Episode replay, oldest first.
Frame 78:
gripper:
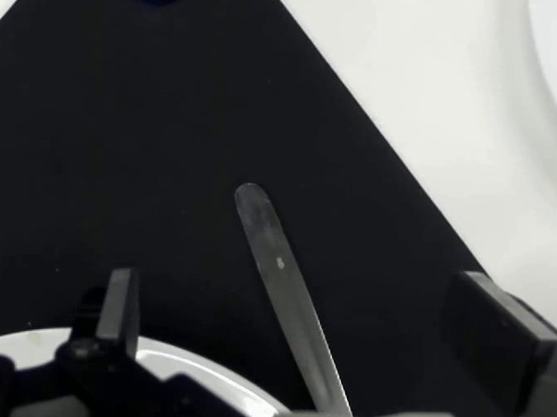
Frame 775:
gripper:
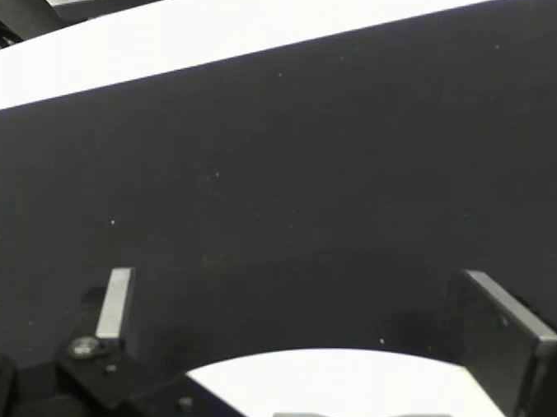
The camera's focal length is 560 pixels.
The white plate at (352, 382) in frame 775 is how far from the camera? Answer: Depth: 163 millimetres.
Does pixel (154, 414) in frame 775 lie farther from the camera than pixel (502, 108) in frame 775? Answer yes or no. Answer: no
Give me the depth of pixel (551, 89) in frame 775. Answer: It's about 186 millimetres away.
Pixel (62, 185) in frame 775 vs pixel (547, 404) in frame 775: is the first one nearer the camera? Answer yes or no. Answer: no
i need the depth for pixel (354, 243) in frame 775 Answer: 182 millimetres.
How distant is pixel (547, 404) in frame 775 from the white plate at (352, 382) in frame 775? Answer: About 70 millimetres.
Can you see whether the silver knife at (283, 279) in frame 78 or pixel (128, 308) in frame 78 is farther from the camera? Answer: the silver knife at (283, 279) in frame 78
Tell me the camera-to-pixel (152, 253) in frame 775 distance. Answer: I'd say 181 millimetres.
